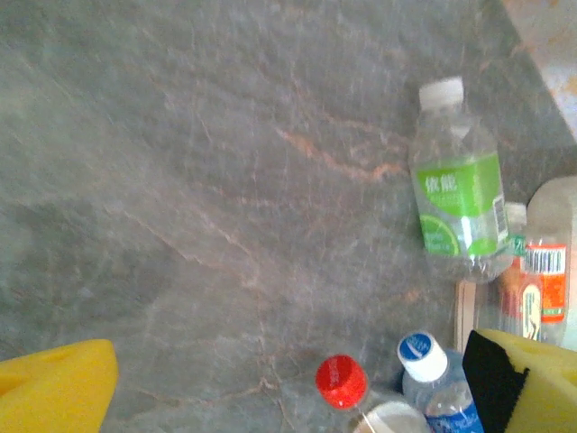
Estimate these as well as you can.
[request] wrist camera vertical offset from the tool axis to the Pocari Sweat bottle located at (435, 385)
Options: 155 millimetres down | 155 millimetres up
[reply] 155 millimetres down
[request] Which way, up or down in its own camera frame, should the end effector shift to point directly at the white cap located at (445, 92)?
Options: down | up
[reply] up
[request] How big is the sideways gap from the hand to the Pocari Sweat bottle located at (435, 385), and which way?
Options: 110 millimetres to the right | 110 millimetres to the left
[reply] 110 millimetres to the right
